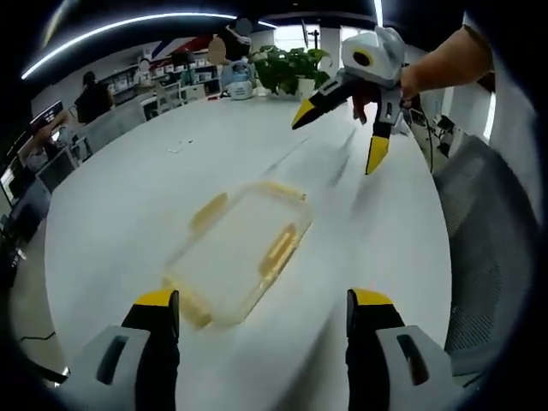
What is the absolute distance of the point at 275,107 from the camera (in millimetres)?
620

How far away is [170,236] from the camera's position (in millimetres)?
206

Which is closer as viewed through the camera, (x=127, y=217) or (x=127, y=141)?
(x=127, y=217)

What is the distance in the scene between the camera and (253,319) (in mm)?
139

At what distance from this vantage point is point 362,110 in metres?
0.247

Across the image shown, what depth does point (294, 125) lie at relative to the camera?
24.7 centimetres

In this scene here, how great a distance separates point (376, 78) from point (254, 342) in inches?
12.83

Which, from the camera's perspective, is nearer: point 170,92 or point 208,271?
point 208,271

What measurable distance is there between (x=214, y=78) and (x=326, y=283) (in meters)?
5.799

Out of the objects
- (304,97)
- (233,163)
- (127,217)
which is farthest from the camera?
(304,97)

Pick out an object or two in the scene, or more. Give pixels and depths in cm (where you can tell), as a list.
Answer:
- flat clear plastic food container (244,250)
- big round white desk (128,215): 23.4 cm

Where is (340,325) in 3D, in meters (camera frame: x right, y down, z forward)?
(0.063, 0.108, 0.130)

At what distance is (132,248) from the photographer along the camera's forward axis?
0.623 ft

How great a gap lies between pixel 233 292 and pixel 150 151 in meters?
0.451

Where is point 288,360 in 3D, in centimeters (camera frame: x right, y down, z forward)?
(1.5, 12.8, 11.1)

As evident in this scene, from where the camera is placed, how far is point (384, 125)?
0.173m

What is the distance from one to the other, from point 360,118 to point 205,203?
28.9 cm

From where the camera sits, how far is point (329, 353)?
112mm
